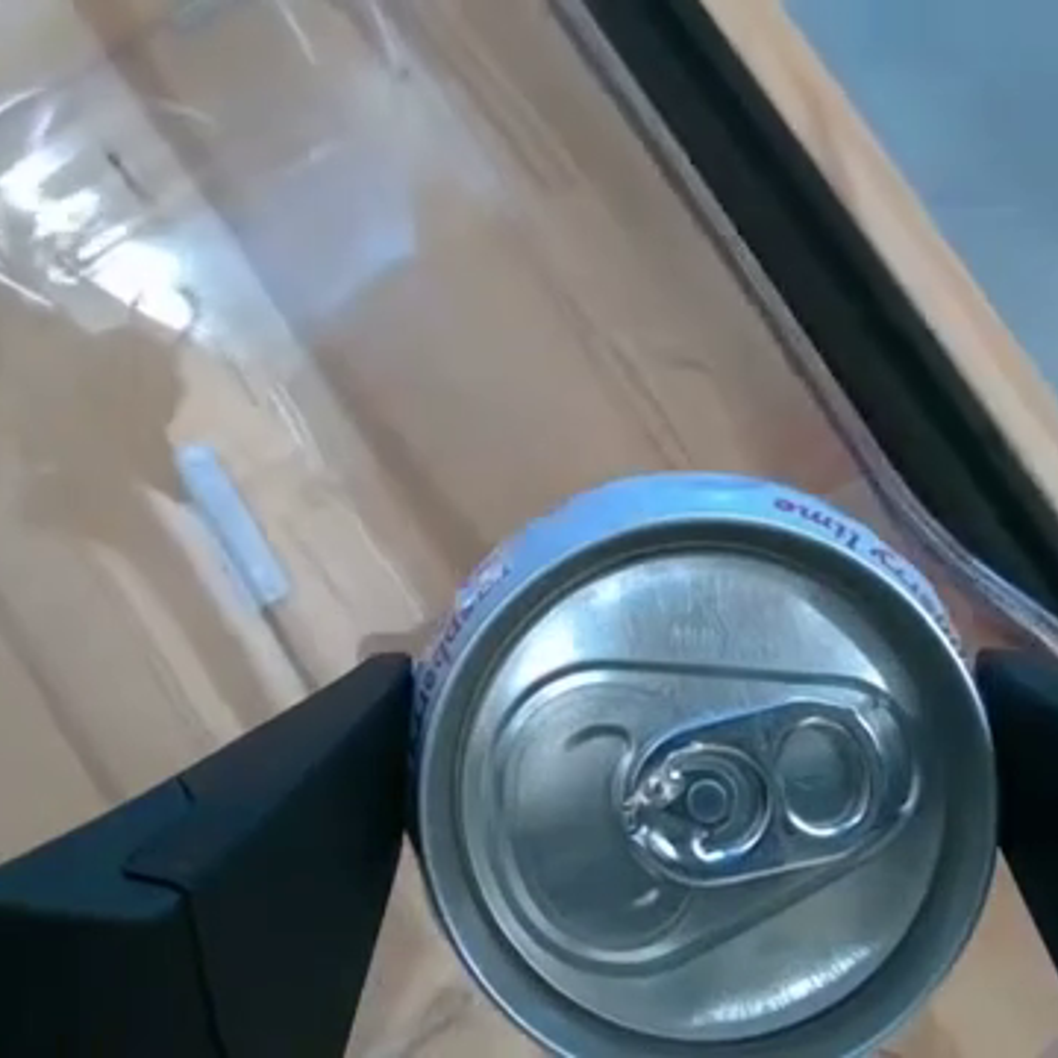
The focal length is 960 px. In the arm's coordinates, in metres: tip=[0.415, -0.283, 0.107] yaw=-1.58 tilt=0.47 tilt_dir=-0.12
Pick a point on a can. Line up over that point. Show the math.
Can: at (703, 759)
Going straight down, the gripper lands at: (707, 693)
Error right in the picture ≈ -0.003 m
Error up in the picture ≈ -0.005 m
Picture right, in the arm's axes = (cos(yaw), sin(yaw)) = (cos(-1.58), sin(-1.58)) = (-0.009, -1.000)
Picture up, in the arm's axes = (-sin(yaw), cos(yaw)) = (1.000, -0.009)
Move = error right * picture right + error up * picture up = -0.003 * (-0.009, -1.000) + (-0.005) * (1.000, -0.009) = (-0.005, 0.003) m
Goal = tip + move = (0.415, -0.283) + (-0.005, 0.003) = (0.410, -0.280) m
Length of the move = sqrt((-0.005)^2 + 0.003^2) = 0.006 m
Lined up to begin with (within 0.02 m)? 0.006 < 0.02, so yes
